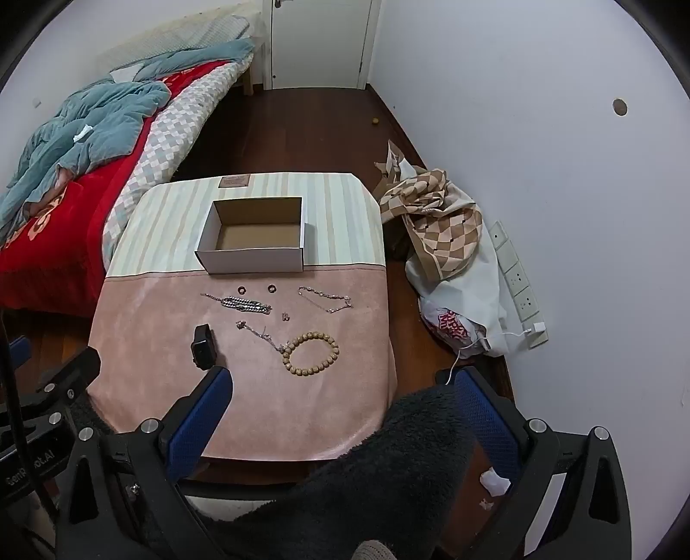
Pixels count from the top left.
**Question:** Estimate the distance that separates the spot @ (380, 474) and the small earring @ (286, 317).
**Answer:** Close to 27.5 centimeters.

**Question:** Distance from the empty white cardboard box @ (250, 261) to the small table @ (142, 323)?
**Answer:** approx 24.1 centimeters

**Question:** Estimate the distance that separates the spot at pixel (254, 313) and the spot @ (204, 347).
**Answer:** 10.7 centimeters or so.

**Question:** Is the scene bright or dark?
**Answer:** Fairly bright, with even indoor light.

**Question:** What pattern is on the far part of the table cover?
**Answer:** It has pale stripes.

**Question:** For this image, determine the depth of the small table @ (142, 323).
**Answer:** Approximately 38.2 centimeters.

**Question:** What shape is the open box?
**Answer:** The open box is rectangular.

